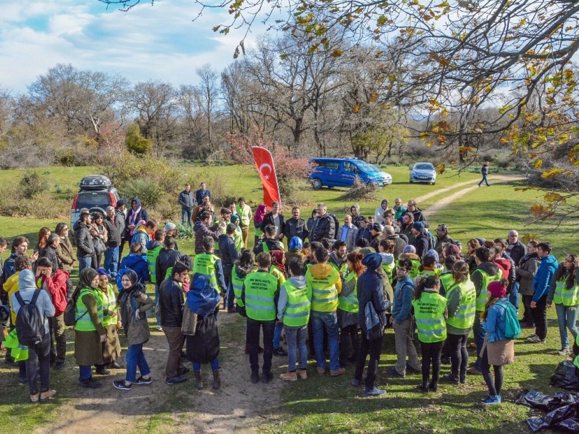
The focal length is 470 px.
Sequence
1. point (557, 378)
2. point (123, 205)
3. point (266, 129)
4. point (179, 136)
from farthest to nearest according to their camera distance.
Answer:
point (179, 136)
point (266, 129)
point (123, 205)
point (557, 378)

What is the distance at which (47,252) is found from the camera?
7635 millimetres

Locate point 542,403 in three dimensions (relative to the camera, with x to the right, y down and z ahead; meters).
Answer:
(2.88, 2.13, 5.45)

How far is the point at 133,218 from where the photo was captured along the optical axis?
37.3 feet

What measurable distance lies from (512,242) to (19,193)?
1967cm

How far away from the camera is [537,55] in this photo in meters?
4.97

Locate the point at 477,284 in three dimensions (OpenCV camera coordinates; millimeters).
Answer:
(2525, 900, 6404)

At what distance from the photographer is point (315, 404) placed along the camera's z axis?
5578 millimetres

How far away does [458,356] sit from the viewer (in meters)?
6.01

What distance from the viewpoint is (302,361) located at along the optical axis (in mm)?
6165

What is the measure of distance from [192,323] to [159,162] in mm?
15436

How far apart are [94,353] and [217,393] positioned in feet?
5.22

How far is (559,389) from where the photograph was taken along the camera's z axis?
19.6ft

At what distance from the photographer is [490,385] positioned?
5556 mm

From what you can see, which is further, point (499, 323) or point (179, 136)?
point (179, 136)

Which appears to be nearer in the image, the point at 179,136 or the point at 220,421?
the point at 220,421

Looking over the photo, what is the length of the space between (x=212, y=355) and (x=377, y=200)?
1752cm

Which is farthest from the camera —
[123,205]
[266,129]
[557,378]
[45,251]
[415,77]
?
[266,129]

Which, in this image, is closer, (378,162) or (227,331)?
(227,331)

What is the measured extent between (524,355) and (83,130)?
181 feet

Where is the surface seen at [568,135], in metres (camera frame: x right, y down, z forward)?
(3.57, -1.04, 6.14)

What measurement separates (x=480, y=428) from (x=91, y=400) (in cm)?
445

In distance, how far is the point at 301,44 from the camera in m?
5.72
